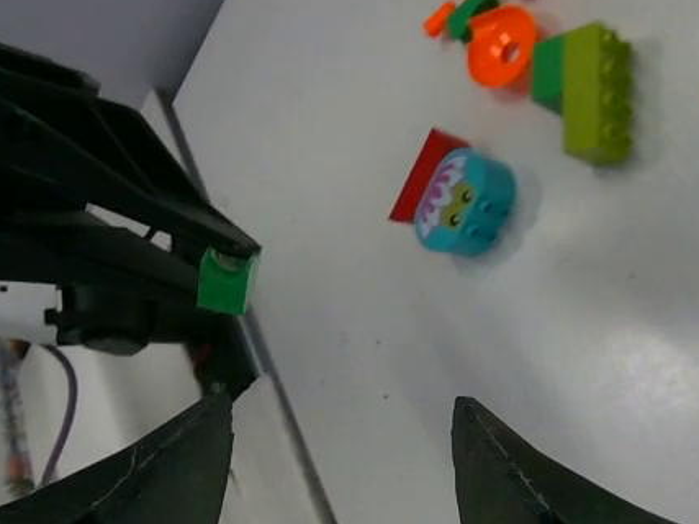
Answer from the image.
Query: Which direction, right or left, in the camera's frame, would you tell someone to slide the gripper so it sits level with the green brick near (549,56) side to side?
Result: right
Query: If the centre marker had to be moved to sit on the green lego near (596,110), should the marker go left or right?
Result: right
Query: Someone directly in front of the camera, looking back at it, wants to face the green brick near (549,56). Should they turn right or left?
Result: left
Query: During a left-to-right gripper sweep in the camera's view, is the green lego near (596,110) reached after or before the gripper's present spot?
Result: after
